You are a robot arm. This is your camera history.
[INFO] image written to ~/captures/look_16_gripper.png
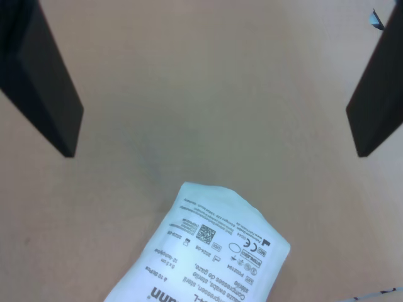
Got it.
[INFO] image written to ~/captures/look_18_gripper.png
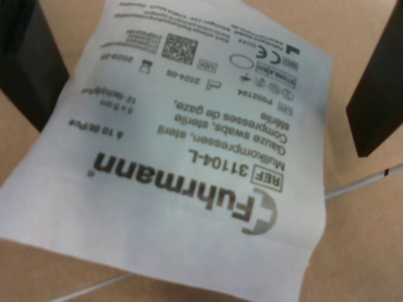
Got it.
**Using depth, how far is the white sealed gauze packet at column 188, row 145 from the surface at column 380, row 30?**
0.133m.

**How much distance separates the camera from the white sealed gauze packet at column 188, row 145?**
0.085m.

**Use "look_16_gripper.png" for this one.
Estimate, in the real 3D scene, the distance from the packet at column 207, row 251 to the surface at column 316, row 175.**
0.112m.

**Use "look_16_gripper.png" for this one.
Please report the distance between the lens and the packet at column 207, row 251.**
0.204m.

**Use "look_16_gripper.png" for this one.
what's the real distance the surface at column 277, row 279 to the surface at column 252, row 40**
0.197m.

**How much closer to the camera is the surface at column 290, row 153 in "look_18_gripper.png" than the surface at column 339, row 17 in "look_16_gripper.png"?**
0.275m.

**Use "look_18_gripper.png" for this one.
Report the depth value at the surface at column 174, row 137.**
0.086m.

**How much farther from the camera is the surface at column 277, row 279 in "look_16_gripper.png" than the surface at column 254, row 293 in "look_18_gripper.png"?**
0.155m.

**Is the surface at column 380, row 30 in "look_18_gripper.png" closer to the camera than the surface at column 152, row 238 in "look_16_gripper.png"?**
Yes.

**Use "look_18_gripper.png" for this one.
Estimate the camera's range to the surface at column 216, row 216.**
0.078m.

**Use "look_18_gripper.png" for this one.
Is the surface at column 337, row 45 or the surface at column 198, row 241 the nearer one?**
The surface at column 198, row 241.

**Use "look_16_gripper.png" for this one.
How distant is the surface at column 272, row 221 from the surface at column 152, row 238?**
0.083m.

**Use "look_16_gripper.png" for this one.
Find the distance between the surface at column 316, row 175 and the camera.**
0.277m.

